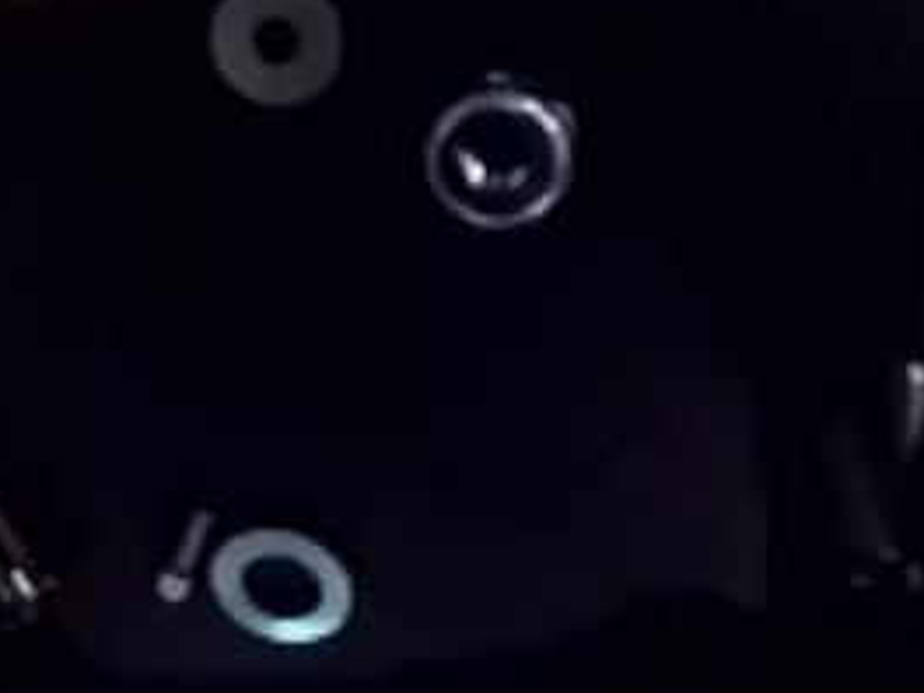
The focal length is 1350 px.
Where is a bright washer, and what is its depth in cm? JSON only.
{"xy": [278, 593], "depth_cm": 20.7}
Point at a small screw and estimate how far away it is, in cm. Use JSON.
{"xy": [1, 551], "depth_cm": 19.8}
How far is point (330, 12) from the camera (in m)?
0.162
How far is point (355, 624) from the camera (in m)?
0.211
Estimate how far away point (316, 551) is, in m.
0.203
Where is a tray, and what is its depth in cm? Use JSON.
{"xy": [691, 99], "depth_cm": 16.8}
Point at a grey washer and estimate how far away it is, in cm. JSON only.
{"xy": [271, 26], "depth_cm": 16.3}
